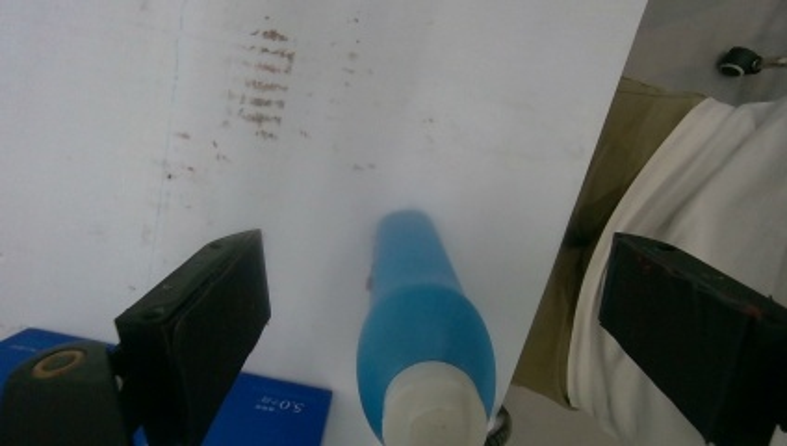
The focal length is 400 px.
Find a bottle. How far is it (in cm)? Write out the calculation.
Location: (424, 344)
Opposite edges: (362, 327), (485, 327)
Size in the image = 485 - 362 = 123 px
Real size: about 4.5 cm
Depth = focal length * real size / size in the image = 400 * 4.5 / 123 = 14.6 cm
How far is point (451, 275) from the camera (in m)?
0.173
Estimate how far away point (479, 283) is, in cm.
31.1
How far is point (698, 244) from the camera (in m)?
0.334
